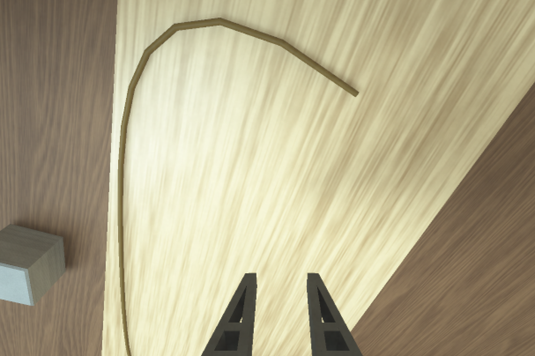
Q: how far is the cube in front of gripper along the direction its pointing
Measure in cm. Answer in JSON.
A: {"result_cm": 5.1}
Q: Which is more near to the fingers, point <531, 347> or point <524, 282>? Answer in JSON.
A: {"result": "point <524, 282>"}
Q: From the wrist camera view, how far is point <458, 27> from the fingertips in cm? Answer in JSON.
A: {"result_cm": 15.0}
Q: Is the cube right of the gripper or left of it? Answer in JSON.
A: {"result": "left"}
